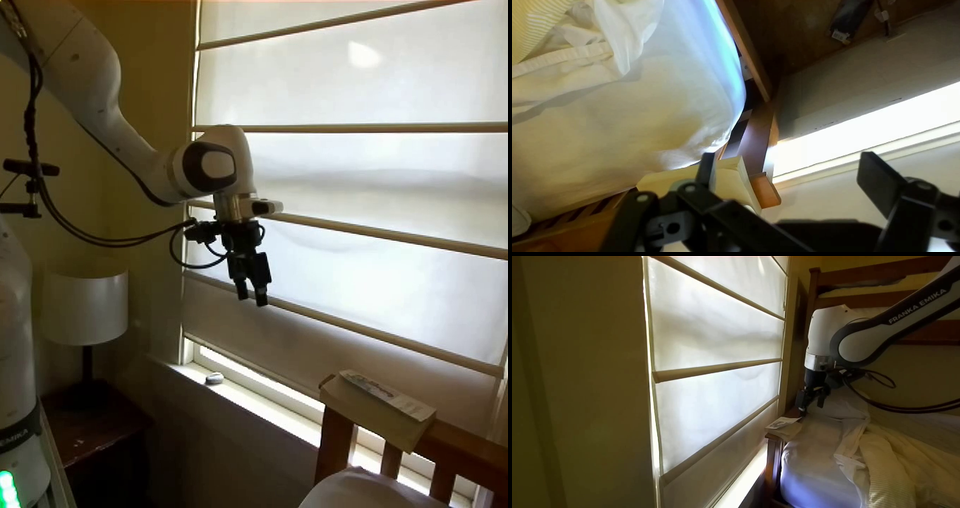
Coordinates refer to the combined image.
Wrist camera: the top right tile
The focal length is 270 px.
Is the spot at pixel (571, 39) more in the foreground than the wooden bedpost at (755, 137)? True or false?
True
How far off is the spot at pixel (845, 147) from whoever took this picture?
About 60.9 cm
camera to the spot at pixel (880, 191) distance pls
About 13.6 cm
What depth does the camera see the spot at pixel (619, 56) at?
About 49.2 cm
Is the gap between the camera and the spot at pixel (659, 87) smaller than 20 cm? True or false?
False
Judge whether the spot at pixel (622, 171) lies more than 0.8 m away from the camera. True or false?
False
